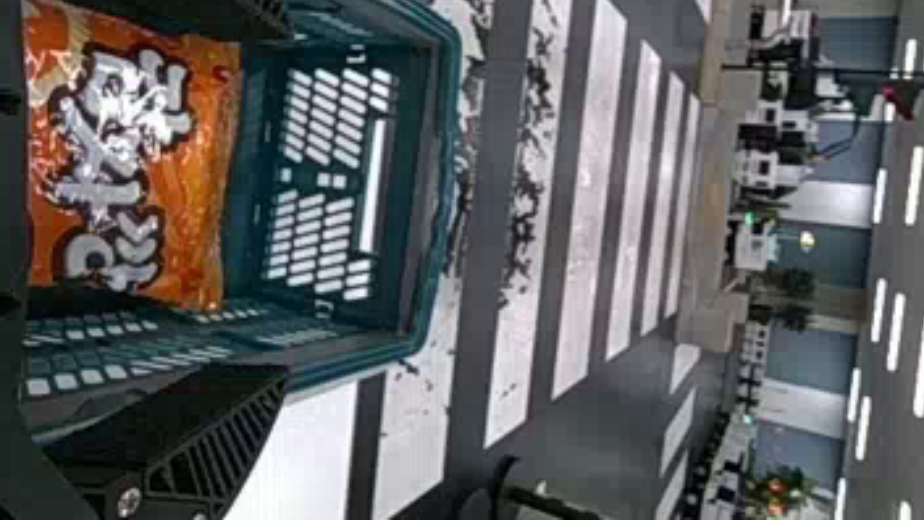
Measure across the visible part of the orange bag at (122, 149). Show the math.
True size: about 13.1 cm
Edge pixels: (110, 287), (134, 26)
Size in the image = sqrt((134 - 110)^2 + (287 - 26)^2) = 262 px
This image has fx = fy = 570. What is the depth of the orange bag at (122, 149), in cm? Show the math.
Depth = focal length * true size / size in the image = 570 * 13.1 / 262 = 28.5 cm
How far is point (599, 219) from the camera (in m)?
3.476
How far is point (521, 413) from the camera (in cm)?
277.4
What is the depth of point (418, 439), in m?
2.010
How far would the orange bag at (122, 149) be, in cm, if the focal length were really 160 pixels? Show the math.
Depth = focal length * true size / size in the image = 160 * 13.1 / 262 = 8.0 cm
